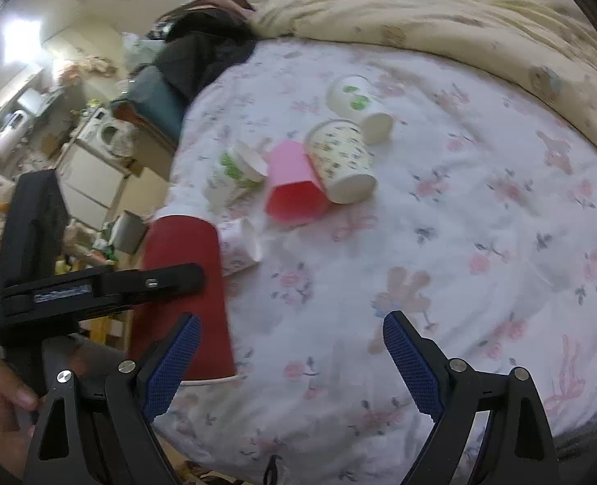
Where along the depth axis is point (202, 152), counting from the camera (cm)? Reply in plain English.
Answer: The camera sees point (202, 152) at a depth of 45.8 cm.
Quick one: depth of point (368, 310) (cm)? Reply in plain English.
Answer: In camera coordinates, point (368, 310) has a depth of 21.0 cm.
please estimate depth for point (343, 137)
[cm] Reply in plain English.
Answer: In this image, the depth of point (343, 137) is roughly 23.3 cm.
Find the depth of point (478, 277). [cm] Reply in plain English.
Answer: The range from the camera to point (478, 277) is 17.5 cm.
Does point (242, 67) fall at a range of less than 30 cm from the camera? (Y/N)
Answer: N
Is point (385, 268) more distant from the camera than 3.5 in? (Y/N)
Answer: Y
